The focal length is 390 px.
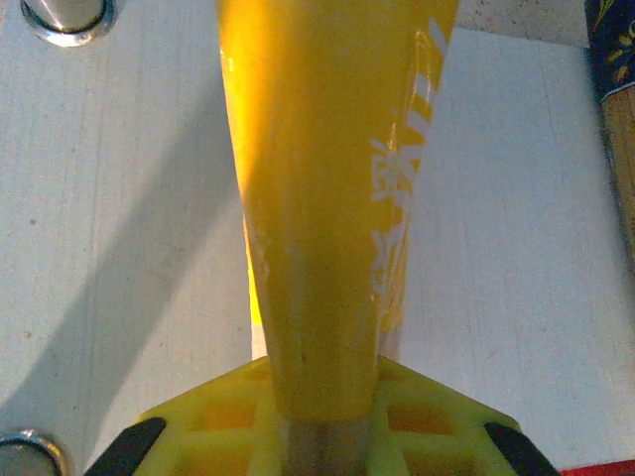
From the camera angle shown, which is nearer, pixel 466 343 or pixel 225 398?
pixel 225 398

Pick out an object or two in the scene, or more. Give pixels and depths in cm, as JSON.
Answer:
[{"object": "yellow pasta pack", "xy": [327, 198], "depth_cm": 5.3}]

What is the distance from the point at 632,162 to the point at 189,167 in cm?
19.5

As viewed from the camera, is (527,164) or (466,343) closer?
(466,343)

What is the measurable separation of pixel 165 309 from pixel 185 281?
11 millimetres

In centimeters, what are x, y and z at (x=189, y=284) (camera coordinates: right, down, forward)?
(-4.4, 1.6, 13.2)

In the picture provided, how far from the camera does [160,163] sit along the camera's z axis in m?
0.139

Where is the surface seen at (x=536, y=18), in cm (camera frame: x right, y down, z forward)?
(11.4, -11.4, 19.9)

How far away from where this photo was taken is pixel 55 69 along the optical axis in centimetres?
13.7

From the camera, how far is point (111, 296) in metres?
0.126

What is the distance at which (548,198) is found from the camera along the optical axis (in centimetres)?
17.6

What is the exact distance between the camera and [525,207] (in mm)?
172

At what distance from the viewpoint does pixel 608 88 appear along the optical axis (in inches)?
7.39

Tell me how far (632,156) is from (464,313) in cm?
11.2

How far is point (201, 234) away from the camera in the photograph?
0.137 meters

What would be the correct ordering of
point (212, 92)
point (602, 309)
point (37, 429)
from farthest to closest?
1. point (602, 309)
2. point (212, 92)
3. point (37, 429)

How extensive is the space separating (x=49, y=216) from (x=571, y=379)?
209 mm

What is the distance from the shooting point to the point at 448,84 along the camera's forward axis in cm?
17.7
